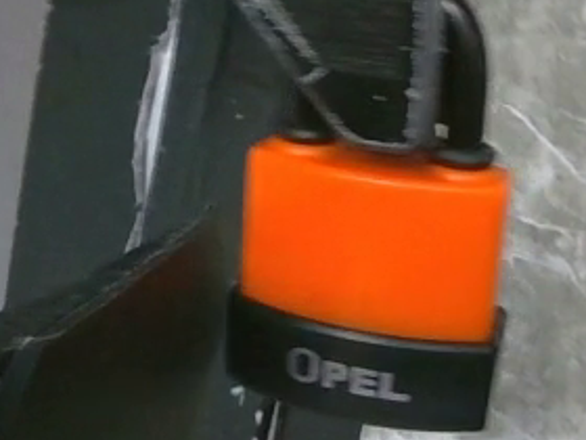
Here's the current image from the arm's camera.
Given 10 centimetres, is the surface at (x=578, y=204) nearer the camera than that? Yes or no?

No

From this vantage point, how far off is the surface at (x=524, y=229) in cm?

30.4 centimetres

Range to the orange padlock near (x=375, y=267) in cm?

12.2 centimetres

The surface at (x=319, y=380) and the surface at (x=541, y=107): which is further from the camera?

The surface at (x=541, y=107)

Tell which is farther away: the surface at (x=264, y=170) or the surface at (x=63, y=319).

The surface at (x=264, y=170)

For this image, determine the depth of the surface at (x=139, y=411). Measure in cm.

11.7 centimetres

